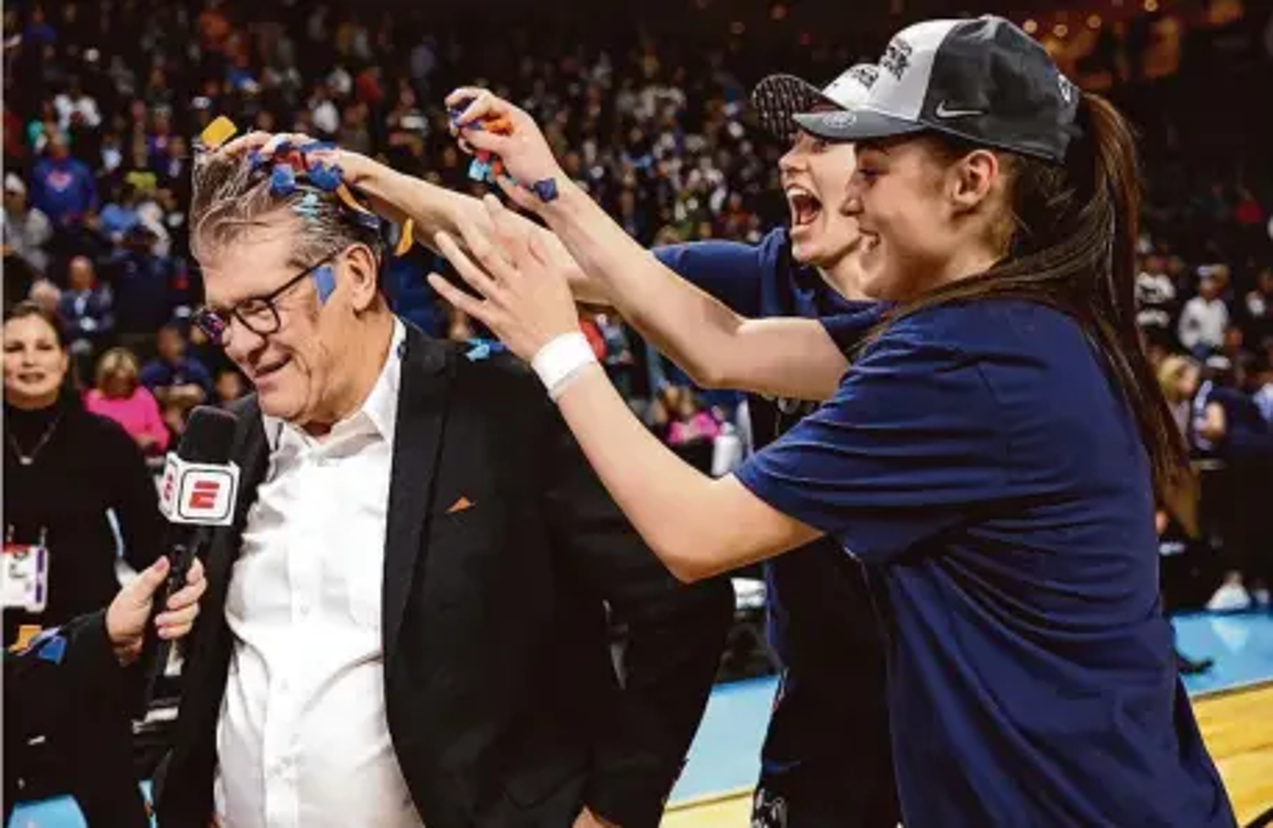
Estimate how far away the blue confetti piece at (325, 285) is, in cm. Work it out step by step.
Edges: (319, 265), (328, 299)
Real size ≈ 4.9 cm
Size in the image = sqrt((328 - 319)^2 + (299 - 265)^2) = 35 px
Focal length ≈ 1590 px
Depth = focal length * real size / size in the image = 1590 * 4.9 / 35 = 222.6 cm
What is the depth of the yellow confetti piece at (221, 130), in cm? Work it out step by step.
Edges: (201, 146), (232, 120)
Real size ≈ 5.9 cm
Size in the image = sqrt((232 - 201)^2 + (146 - 120)^2) = 40 px
Depth = focal length * real size / size in the image = 1590 * 5.9 / 40 = 234.5 cm
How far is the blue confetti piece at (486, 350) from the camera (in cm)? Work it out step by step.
Edges: (465, 350), (507, 350)
Real size ≈ 6.0 cm
Size in the image = 507 - 465 = 42 px
Depth = focal length * real size / size in the image = 1590 * 6.0 / 42 = 227.1 cm
